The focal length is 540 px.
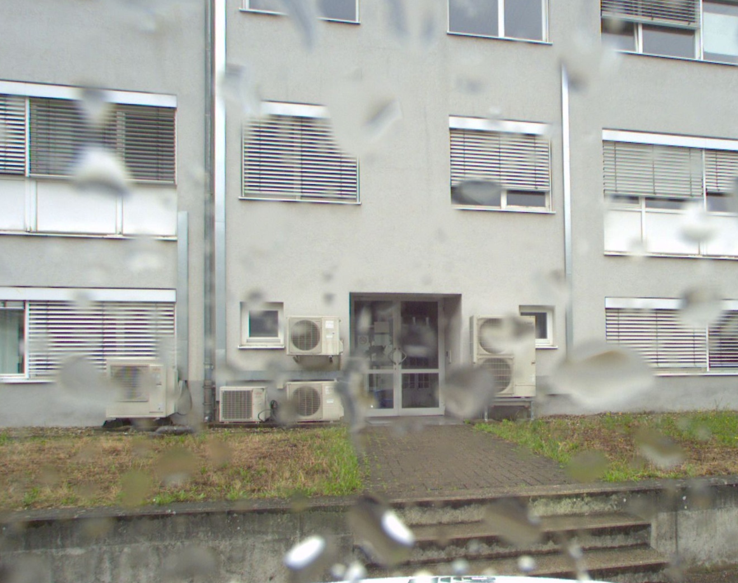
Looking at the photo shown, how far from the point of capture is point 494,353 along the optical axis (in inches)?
339

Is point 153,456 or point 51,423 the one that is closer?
point 153,456

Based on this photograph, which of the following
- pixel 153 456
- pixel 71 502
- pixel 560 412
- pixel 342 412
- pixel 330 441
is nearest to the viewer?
pixel 71 502

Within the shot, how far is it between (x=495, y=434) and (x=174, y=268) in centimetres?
564

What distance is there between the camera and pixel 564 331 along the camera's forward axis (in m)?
9.34

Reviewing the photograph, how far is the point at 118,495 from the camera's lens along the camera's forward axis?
13.0 feet

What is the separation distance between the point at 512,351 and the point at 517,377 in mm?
433

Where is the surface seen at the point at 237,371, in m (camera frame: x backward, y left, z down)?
(-8.93, 2.04, 1.29)

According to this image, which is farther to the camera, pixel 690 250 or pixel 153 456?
pixel 690 250

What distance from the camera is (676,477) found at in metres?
3.82

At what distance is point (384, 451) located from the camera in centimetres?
553

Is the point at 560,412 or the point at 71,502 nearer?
the point at 71,502

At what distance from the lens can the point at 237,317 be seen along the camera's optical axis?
9147 millimetres

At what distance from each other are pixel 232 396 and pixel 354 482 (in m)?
4.96

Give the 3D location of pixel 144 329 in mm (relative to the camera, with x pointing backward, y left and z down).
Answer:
(-9179, 3480, 654)

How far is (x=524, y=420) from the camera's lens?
8.07 m

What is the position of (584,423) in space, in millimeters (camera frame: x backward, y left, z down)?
(-7686, -3277, 1957)

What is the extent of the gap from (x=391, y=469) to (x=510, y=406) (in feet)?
16.8

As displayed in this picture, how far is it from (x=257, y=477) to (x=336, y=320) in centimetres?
445

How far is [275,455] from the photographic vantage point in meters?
5.55

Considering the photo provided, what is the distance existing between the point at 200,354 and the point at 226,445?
2.86m

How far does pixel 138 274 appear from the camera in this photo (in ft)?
30.0

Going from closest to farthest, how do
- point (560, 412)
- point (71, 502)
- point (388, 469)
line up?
1. point (71, 502)
2. point (388, 469)
3. point (560, 412)
